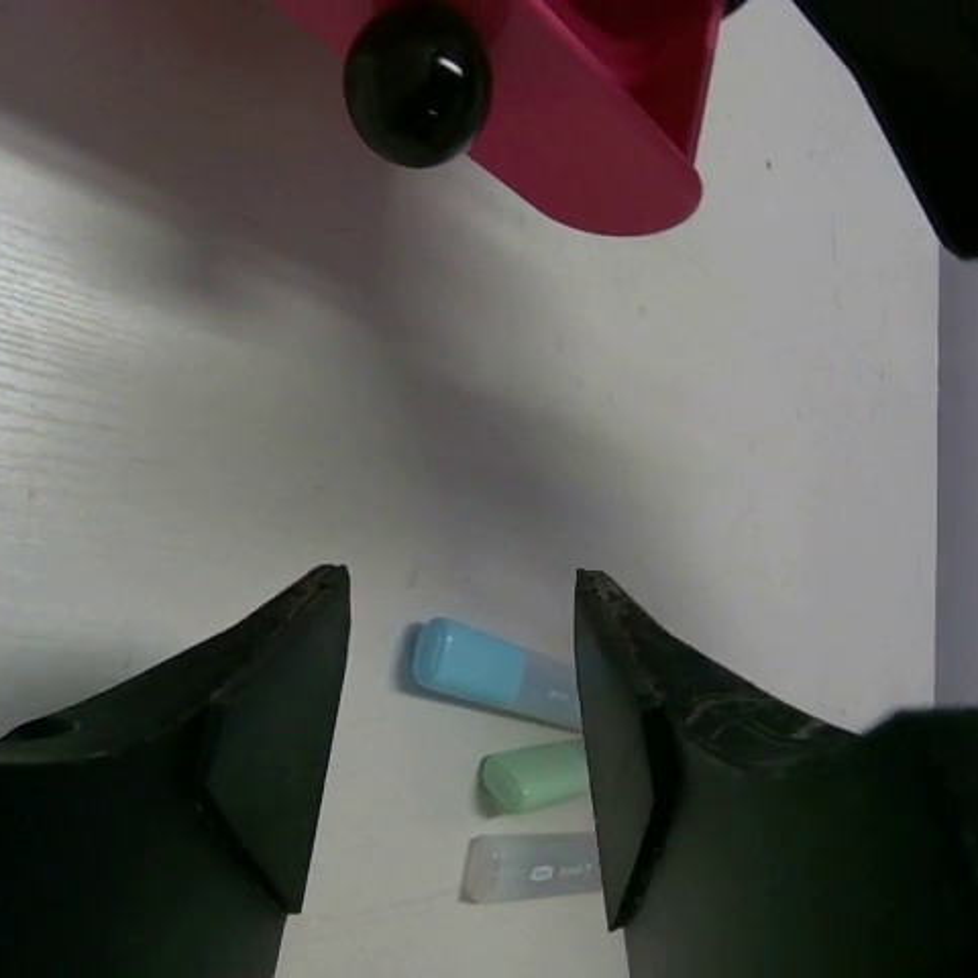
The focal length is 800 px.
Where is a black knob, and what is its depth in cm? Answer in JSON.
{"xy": [418, 62], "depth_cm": 15.2}
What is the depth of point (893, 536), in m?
0.662
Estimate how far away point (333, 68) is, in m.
0.255
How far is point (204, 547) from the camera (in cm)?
22.1
